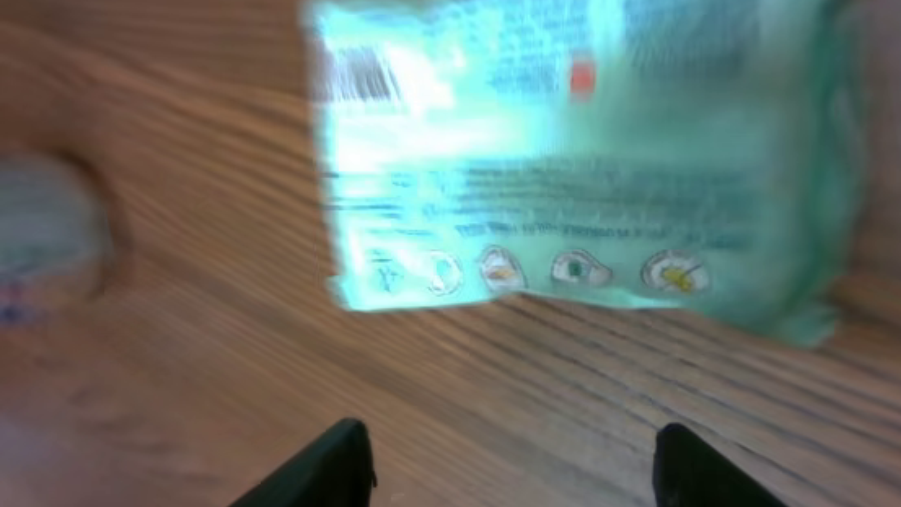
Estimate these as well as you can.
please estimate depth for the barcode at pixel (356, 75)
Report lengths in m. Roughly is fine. About 0.12 m from the camera.
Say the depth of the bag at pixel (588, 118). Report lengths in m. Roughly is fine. About 0.11 m.
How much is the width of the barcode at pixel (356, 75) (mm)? My estimate is 12 mm.
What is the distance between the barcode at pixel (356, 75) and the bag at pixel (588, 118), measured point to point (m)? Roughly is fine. Approximately 0.06 m.
